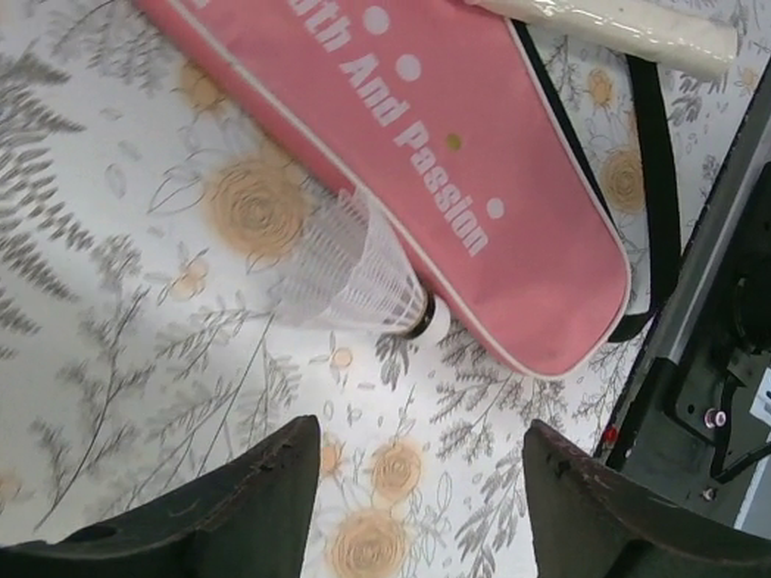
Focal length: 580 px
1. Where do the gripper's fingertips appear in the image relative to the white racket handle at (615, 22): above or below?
below
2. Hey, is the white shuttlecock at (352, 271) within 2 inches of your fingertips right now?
no
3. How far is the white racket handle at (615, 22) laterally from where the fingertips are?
right: 3.9 inches
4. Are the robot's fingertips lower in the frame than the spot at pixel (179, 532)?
no
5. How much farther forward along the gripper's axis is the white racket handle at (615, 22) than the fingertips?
roughly 9.4 inches
